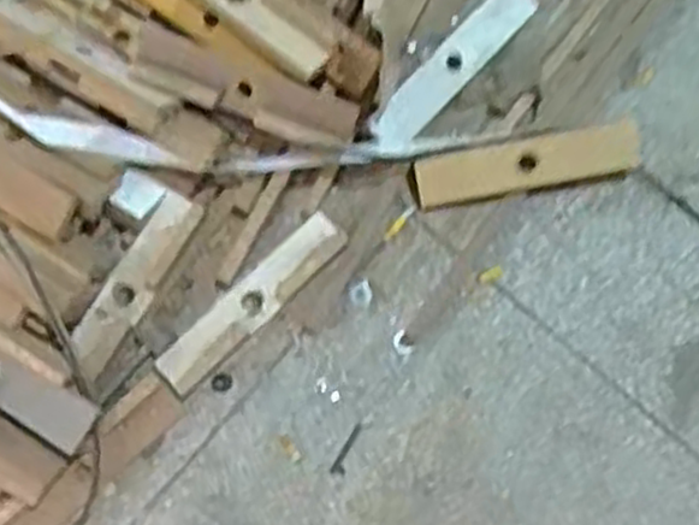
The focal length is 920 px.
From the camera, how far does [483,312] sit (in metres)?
1.235

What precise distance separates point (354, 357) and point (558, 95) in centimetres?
46.7

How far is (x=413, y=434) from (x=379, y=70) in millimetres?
480

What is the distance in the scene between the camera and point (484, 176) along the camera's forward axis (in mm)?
1251

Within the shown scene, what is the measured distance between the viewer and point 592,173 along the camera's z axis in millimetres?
1245

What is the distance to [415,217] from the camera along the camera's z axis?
1249mm

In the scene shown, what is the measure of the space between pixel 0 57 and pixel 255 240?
41.5 centimetres

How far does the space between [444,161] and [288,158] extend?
8.39 inches

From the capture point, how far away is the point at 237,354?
1.235m

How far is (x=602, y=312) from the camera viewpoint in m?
1.235

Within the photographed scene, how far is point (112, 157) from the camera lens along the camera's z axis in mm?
1224

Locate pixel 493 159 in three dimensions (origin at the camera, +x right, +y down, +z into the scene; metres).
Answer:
(0.197, -0.141, 1.254)

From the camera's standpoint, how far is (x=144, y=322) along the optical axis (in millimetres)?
1230

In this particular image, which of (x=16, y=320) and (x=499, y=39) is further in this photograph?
(x=499, y=39)

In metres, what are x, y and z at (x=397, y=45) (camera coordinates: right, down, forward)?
(0.068, -0.306, 1.295)

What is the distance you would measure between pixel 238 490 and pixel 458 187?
1.637 ft

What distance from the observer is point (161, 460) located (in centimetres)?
121.8

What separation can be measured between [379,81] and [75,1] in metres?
0.447

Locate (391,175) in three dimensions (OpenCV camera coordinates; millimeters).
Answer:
(57, -119, 1250)
